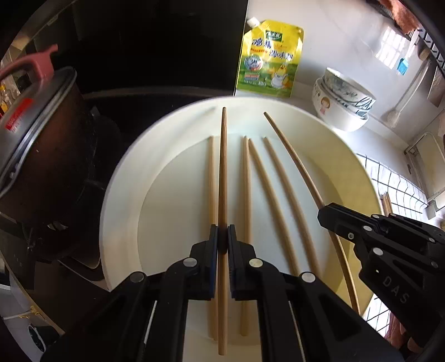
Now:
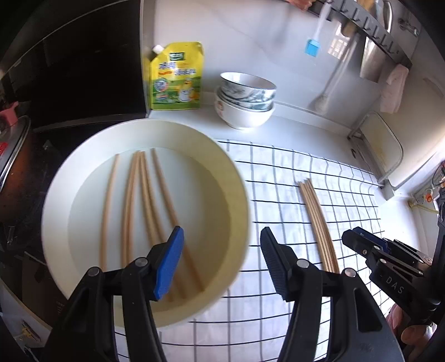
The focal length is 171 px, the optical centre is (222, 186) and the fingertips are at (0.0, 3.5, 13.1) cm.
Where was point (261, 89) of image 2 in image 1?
[370, 97]
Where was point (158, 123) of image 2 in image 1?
[281, 109]
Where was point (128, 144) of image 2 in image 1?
[231, 126]
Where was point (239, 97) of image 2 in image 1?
[349, 100]
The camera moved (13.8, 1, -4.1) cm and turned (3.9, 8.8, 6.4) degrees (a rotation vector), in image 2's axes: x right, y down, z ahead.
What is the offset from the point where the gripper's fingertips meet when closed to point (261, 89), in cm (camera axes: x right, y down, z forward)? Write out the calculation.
In image 1: (370, 97)
Lens distortion: too large to triangulate
Depth ≈ 26.7 cm
Right of the camera ≈ 7.0 cm
Down from the camera ≈ -17.6 cm
From the fingertips = (right, down, depth) − fingertips = (7.0, -17.6, 26.7) − (0.0, 3.5, 13.1) = (7.0, -21.1, 13.6) cm
Between the fingers? no
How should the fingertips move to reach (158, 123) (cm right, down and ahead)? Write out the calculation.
In image 1: (281, 109)
Lens distortion: too large to triangulate
Depth ≈ 24.8 cm
Right of the camera ≈ -10.2 cm
Down from the camera ≈ -10.2 cm
From the fingertips = (right, down, depth) − fingertips = (-10.2, -10.2, 24.8) − (0.0, 3.5, 13.1) = (-10.2, -13.7, 11.7) cm
Between the fingers? no
